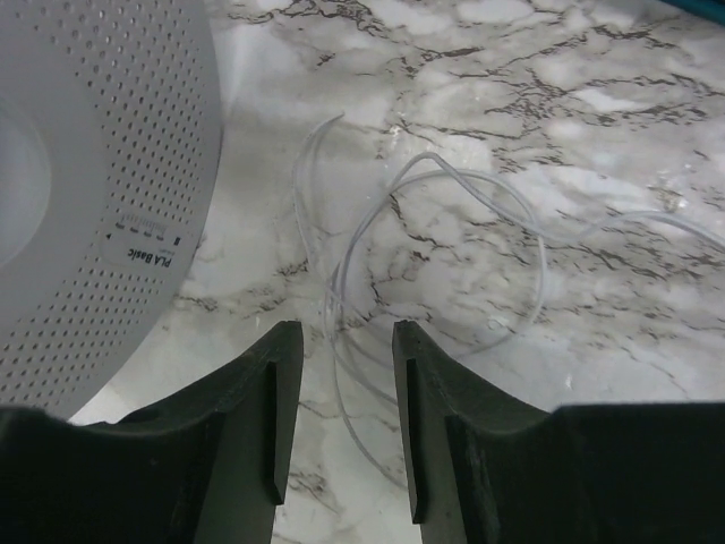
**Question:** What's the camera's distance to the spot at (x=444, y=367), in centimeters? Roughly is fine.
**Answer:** That's 10 cm.

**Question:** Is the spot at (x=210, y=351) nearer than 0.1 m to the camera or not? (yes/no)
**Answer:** no

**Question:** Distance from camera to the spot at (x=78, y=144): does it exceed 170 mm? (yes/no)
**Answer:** no

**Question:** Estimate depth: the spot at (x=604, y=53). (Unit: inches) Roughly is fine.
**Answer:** It's roughly 6 in from the lens.

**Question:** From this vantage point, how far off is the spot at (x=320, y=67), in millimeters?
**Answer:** 174 mm from the camera.

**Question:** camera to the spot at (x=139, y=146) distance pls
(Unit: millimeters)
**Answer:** It's 150 mm away.

